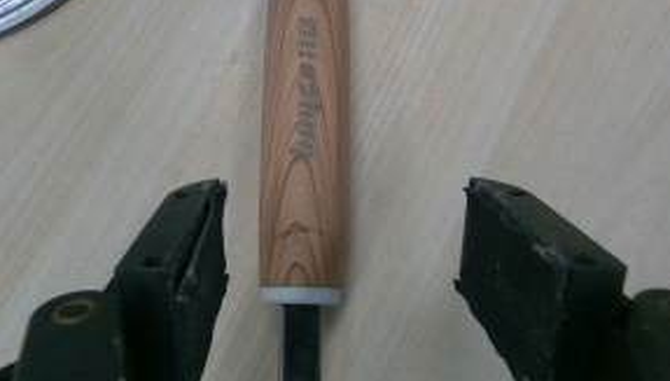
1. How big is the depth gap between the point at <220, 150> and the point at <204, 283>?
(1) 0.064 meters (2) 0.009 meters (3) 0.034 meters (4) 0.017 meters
1
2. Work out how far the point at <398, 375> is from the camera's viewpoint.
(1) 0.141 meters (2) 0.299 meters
1
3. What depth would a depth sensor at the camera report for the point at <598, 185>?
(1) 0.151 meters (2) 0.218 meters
1
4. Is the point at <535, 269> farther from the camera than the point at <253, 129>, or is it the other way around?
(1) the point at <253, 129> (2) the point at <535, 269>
1
